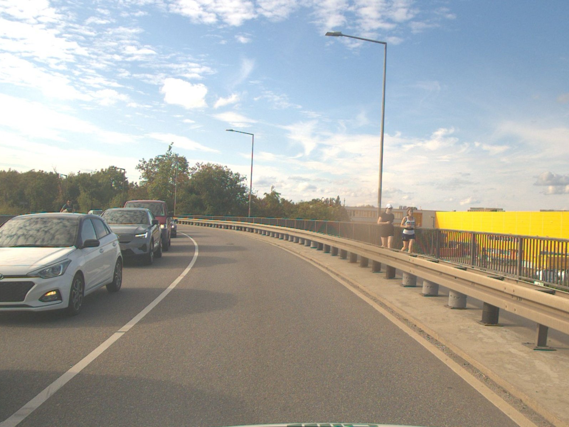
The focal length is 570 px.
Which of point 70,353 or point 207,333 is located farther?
point 207,333

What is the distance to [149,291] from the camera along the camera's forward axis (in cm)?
1129

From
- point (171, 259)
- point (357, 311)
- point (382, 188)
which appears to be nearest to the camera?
point (357, 311)

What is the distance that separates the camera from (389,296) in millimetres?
10150

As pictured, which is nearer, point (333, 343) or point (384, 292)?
point (333, 343)

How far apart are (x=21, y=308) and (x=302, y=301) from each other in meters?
4.38

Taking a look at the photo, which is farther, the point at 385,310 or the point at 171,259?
the point at 171,259

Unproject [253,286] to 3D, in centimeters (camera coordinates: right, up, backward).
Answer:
(-65, -146, -1202)

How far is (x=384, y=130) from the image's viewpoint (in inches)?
968

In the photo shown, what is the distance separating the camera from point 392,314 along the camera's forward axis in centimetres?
869

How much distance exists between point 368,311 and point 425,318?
1.12 m

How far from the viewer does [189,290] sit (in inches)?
449

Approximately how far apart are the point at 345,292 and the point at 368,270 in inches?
135

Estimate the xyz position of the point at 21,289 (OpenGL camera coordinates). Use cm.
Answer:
(-358, -98, -795)

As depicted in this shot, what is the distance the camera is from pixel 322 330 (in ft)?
24.9

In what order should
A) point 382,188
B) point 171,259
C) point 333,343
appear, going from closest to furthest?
point 333,343
point 171,259
point 382,188

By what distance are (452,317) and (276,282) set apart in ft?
17.7

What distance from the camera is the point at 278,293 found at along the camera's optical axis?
1104 cm

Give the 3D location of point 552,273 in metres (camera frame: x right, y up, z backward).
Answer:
(5.27, -1.13, -11.13)

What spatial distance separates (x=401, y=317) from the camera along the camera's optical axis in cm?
853

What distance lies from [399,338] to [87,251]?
17.0 ft

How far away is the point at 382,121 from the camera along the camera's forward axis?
24504 millimetres

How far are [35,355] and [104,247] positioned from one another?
4146 millimetres
